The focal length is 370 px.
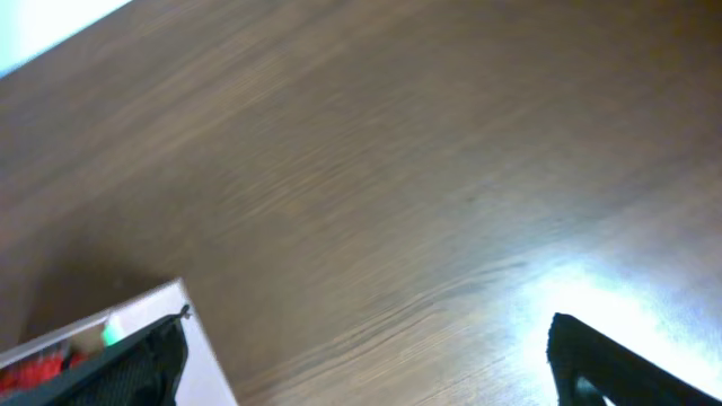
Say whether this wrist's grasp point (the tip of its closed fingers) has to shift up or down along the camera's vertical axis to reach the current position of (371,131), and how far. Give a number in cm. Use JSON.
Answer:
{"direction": "up", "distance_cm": 10.5}

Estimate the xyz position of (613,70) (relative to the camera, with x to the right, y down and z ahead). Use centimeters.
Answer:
(25.7, -13.2, 36.4)

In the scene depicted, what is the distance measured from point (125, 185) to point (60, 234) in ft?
0.28

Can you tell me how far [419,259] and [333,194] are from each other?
10.8cm

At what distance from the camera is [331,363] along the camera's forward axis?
0.37m

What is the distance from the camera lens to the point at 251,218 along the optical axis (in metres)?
0.37

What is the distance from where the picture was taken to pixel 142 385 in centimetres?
7.9

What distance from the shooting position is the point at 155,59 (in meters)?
0.37

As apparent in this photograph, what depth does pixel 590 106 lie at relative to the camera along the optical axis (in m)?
0.36

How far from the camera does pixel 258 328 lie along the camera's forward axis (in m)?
0.37

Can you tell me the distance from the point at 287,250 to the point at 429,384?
7.76 inches

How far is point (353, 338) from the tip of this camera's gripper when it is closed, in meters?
0.29

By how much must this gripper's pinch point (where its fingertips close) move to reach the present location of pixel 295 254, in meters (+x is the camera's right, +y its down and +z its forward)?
(-0.063, 0.018, 0.273)

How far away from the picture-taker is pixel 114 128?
0.37 m

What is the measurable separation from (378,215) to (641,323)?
11.36 inches

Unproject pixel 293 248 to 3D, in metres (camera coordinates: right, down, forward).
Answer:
(-0.064, 0.047, 0.368)

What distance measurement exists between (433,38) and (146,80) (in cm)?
29.3

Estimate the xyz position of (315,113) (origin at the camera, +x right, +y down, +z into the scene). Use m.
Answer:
(-0.042, -0.088, 0.366)

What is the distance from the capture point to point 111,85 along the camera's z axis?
36.7cm

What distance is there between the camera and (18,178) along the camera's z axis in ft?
1.21

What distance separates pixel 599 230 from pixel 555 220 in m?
0.05

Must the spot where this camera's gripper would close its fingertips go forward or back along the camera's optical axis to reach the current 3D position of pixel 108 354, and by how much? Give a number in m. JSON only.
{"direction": "back", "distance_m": 0.024}
